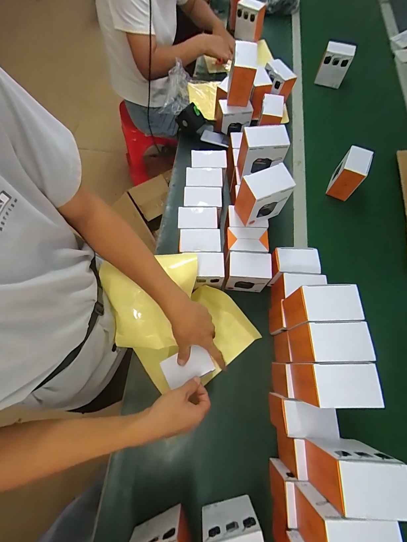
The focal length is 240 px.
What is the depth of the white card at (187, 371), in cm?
48.6
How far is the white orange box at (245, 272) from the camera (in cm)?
61.5
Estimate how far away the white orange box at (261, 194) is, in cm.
56.6
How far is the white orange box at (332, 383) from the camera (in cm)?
42.1
